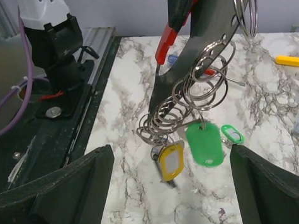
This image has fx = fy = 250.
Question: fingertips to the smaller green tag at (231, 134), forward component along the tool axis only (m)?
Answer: 0.171

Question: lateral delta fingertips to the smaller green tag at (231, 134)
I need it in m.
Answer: right by 0.095

